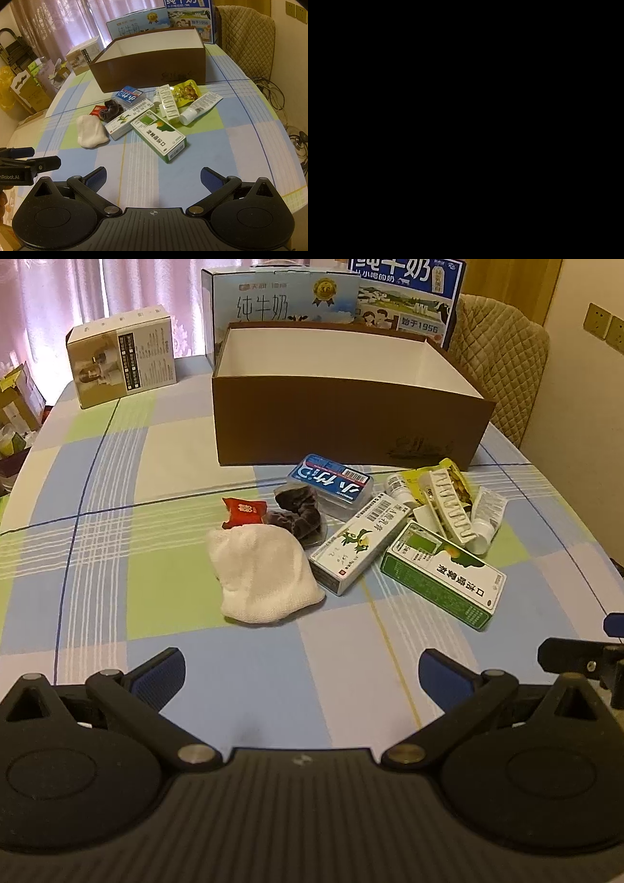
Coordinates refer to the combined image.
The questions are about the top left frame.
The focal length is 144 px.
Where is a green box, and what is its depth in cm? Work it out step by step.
Pixel: (159, 133)
Edges: (148, 144), (169, 123)
Span in the image = sqrt((169 - 148)^2 + (144 - 123)^2) = 30 px
Actual span ≈ 5.9 cm
Distance from the camera = focal length * actual span / span in the image = 144 * 5.9 / 30 = 28.3 cm
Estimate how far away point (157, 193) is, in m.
0.239
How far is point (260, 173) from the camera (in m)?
0.208
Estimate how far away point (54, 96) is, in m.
1.116
